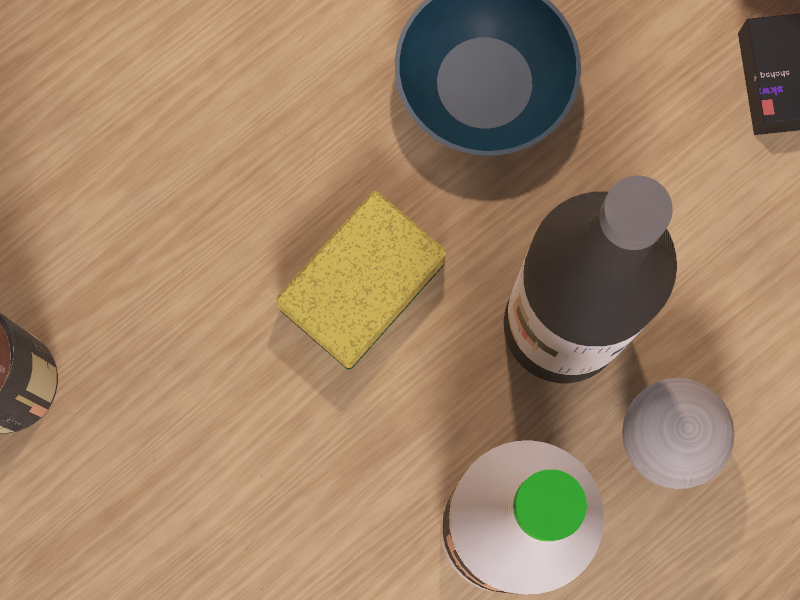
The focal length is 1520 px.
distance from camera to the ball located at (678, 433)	884 mm
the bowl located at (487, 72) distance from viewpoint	989 mm
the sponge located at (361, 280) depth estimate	932 mm
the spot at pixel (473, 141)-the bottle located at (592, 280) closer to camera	the bottle located at (592, 280)
